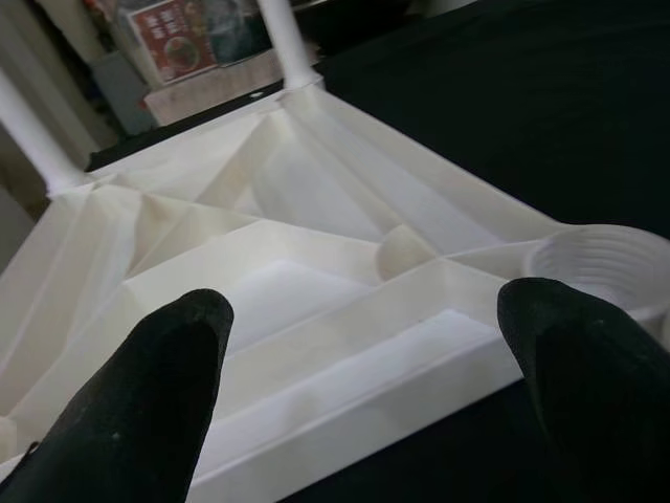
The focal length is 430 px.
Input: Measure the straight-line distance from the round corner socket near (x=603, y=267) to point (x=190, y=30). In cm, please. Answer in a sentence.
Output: Measured point to point, the round corner socket near (x=603, y=267) and point (x=190, y=30) are 115.1 cm apart.
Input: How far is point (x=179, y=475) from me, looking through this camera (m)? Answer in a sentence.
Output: From the lens, point (x=179, y=475) is about 0.070 m away.
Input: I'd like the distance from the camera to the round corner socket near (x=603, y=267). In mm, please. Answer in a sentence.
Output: The distance from the camera to the round corner socket near (x=603, y=267) is 163 mm.
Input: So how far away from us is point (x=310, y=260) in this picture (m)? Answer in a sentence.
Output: Point (x=310, y=260) sits 0.255 m from the camera.
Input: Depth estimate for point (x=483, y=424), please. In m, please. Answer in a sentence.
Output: The range from the camera to point (x=483, y=424) is 0.167 m.
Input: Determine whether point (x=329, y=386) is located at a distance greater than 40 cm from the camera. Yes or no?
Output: No.
